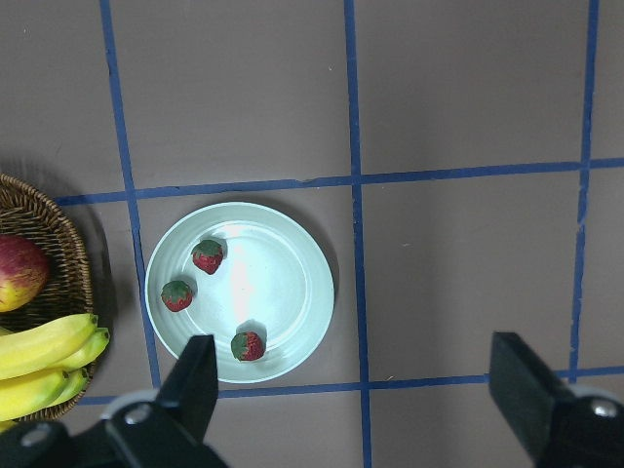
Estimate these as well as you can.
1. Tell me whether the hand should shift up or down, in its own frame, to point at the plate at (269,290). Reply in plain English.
In the end effector's frame, the vertical direction toward the plate at (269,290) is down.
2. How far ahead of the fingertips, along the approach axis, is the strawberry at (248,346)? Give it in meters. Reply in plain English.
For the fingertips to be even with the strawberry at (248,346), the arm must advance 0.302 m.
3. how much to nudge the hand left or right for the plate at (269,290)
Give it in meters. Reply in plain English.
The lateral offset of the plate at (269,290) from the gripper fingertips is 0.074 m left.
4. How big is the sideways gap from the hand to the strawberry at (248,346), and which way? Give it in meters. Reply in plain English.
Measured sideways from the fingers, the position of the strawberry at (248,346) is 0.095 m left.
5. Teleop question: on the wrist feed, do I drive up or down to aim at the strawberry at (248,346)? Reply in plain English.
To be aimed dead at the strawberry at (248,346), I should move in my camera view down.
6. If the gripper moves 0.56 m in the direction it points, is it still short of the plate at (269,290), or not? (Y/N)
N
